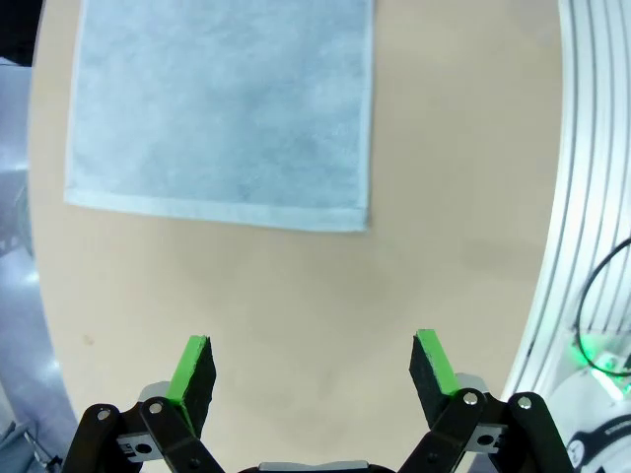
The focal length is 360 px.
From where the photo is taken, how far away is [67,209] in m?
0.36

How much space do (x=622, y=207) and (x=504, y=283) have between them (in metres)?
0.26

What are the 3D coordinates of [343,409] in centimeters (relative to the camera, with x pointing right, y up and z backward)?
(2.9, -16.7, -33.2)

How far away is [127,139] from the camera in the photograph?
316 mm

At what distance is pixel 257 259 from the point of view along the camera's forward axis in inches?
12.30

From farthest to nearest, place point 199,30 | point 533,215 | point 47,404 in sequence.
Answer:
point 47,404, point 199,30, point 533,215

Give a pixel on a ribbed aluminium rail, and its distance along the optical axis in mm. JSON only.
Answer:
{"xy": [592, 177], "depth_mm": 339}

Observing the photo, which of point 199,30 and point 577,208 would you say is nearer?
point 199,30

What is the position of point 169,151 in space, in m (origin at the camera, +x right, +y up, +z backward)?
(-0.136, 0.085, -0.308)

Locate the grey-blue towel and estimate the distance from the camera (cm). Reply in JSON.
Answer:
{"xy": [222, 109], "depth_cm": 28.8}

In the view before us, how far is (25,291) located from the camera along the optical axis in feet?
5.60

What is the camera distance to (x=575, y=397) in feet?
1.18

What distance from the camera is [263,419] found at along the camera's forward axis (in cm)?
35.8

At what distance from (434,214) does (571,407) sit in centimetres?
36.3

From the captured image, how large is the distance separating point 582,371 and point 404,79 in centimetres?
45.0

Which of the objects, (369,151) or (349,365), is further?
(349,365)

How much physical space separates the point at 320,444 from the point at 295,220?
248 millimetres

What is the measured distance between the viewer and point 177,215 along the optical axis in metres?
0.32

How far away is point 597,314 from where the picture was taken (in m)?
0.37
